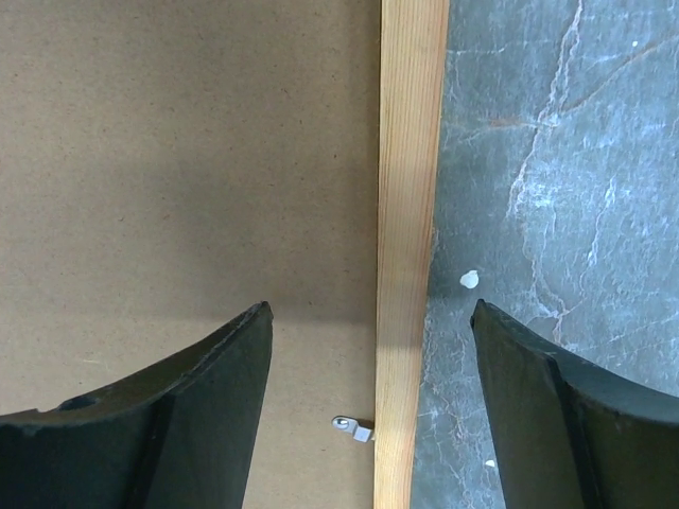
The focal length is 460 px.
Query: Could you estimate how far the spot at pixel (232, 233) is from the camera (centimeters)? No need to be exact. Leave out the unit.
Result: 16
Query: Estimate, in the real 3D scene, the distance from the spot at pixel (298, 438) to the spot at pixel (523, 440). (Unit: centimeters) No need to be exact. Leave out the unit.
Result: 13
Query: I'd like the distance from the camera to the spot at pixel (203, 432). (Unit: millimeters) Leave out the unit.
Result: 91
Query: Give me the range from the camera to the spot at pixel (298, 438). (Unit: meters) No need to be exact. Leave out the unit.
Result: 0.20
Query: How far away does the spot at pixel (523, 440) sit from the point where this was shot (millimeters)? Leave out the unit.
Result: 97
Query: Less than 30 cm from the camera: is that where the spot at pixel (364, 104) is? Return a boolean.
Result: True
